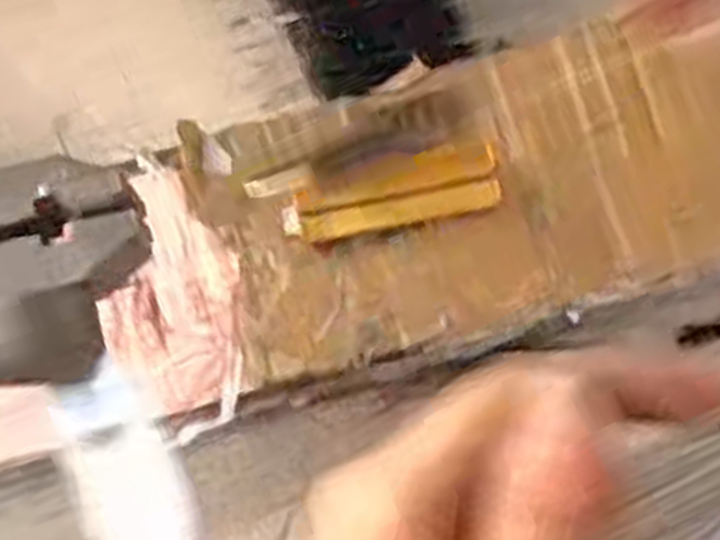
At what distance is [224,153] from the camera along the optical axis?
0.394 meters

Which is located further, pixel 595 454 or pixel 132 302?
pixel 132 302

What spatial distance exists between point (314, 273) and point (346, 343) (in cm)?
2.7

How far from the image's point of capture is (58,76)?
46.5cm

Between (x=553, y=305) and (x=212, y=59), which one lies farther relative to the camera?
(x=212, y=59)

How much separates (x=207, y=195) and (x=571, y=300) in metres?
0.135

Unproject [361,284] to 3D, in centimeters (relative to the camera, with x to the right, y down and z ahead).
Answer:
(0.1, 0.5, 38.4)

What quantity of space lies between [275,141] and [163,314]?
7.4 centimetres

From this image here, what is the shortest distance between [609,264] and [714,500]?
3.89 inches

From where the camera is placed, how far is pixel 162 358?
15.26 inches

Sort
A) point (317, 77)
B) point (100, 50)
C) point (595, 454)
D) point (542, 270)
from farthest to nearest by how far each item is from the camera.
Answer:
point (100, 50)
point (317, 77)
point (542, 270)
point (595, 454)

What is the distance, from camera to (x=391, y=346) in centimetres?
38.0

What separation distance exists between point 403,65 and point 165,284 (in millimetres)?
117

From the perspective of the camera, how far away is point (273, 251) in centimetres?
38.9

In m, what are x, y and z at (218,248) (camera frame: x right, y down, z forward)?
(-0.051, -0.008, 0.396)

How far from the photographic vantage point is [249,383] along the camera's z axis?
38.2cm

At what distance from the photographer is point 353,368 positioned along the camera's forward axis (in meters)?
0.381

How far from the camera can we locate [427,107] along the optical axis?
391 millimetres

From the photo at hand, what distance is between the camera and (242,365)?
382 mm

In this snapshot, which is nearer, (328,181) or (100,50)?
(328,181)

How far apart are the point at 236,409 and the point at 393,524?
0.186 m

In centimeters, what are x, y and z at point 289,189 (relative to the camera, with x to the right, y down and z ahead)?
(-2.5, -2.9, 38.6)

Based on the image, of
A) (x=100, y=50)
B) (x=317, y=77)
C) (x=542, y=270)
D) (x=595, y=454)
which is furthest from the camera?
(x=100, y=50)
